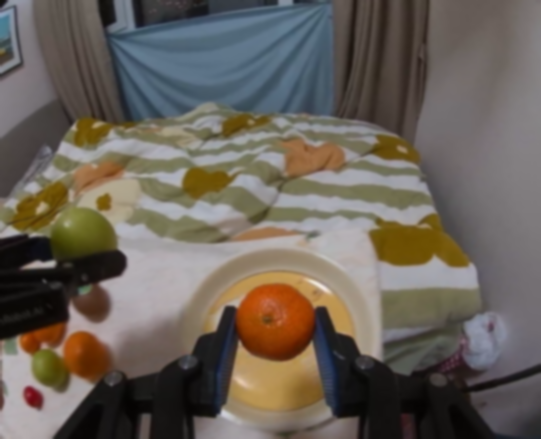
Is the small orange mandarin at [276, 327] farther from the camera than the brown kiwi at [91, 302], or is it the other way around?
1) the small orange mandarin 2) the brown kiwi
2)
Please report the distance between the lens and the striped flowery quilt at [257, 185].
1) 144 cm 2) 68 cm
2)
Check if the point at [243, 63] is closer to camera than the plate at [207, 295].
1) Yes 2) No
2)
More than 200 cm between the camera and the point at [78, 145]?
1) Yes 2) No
2)
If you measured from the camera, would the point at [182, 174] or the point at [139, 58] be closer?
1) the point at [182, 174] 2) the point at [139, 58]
1)
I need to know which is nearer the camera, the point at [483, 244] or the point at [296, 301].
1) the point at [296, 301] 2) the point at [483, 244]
1)
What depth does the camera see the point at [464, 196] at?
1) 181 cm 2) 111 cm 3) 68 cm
3)
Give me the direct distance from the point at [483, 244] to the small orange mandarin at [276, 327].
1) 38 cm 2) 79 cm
2)
